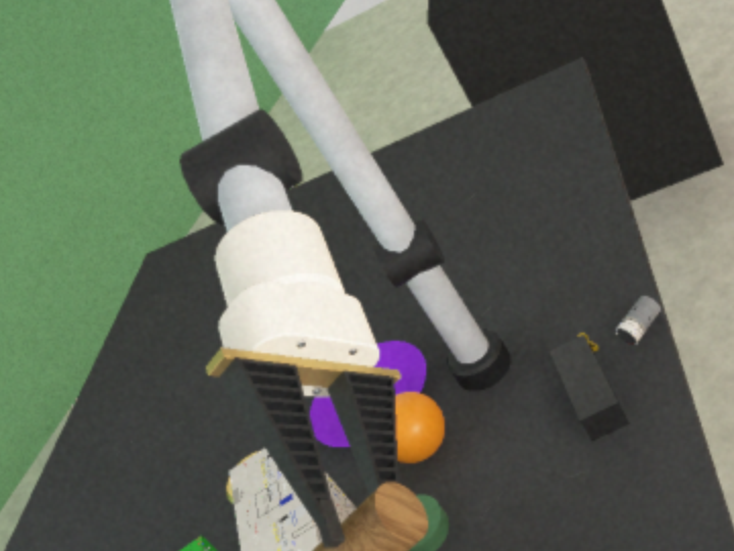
Q1. Estimate the real-world distance between the surface at (284, 29) and the battery at pixel (639, 319). Report lengths in centimeters. Answer in JSON.
A1. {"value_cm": 48.2}

Q2. If I'm looking through this camera, how far away is the block at pixel (588, 388)? Report lengths in centimeters. Answer in JSON.
A2. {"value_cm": 87.5}

Q3. distance camera the battery at pixel (639, 319)
Report lengths in centimeters. Answer in JSON.
A3. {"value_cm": 92.3}

Q4. Estimate depth: the surface at (465, 217). Report lengths in centimeters. Answer in JSON.
A4. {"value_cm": 129.6}

Q5. Tell me how far into the scene the surface at (121, 349) sits, measured from the camera. Report lengths in centimeters. Answer in JSON.
A5. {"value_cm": 155.9}

Q6. Depth check: which is nearer the camera, the surface at (284, 29) or the cylinder at pixel (370, 541)? Answer in JSON.
A6. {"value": "cylinder at pixel (370, 541)"}

Q7. Out of the surface at (429, 539) and the surface at (514, 47), which is closer in? Answer in JSON.
A7. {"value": "surface at (429, 539)"}

Q8. From the block at pixel (588, 388), how far is the cylinder at pixel (370, 541)? Report lengths in centimeters. Answer in JSON.
A8. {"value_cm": 54.0}

